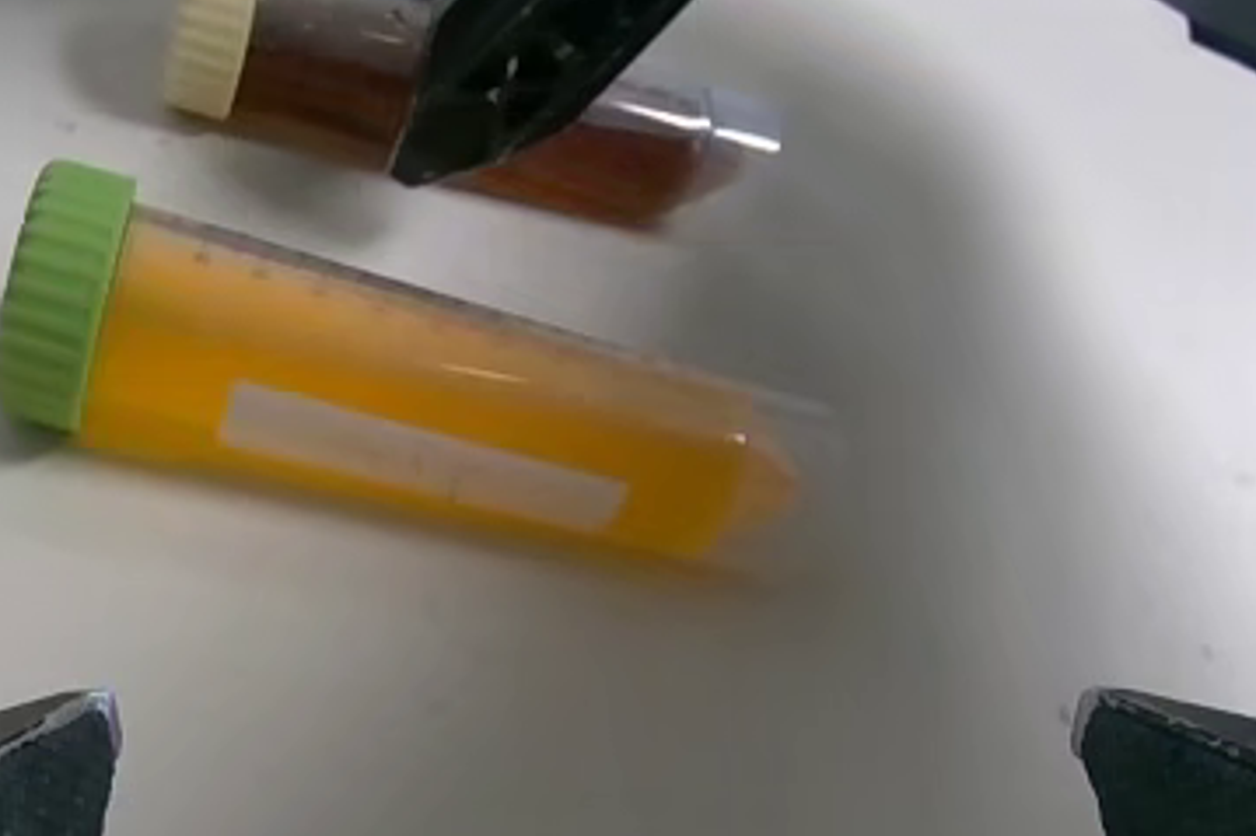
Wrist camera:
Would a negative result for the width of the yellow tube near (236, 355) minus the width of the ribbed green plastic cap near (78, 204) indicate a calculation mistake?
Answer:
Yes
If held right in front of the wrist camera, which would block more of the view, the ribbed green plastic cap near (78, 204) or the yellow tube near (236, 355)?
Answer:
The yellow tube
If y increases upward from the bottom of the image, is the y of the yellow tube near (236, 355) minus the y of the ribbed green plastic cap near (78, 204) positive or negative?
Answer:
Negative
